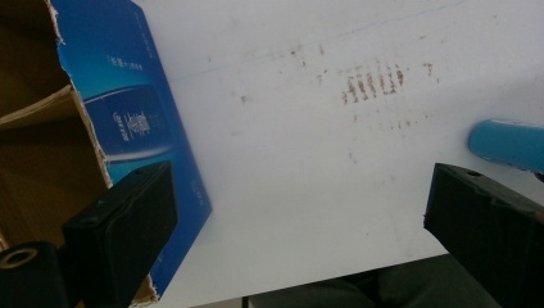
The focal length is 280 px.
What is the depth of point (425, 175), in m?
0.34
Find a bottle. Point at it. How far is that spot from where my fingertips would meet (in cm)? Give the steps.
Where the fingertips would meet: pixel (296, 172), depth ≈ 11.4 cm
Bottle: pixel (507, 145), depth ≈ 27.6 cm
Ahead = object depth - fingertip depth = 27.6 - 11.4 = 16.2 cm
Right of the fingertips ≈ 22.5 cm
Down from the fingertips ≈ -1.6 cm
Distance = √(ahead² + right² + down²) = √(16.2² + 22.5² + (-1.6)²) = 27.8 cm
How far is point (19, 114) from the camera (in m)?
0.17
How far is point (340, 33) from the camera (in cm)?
30.7
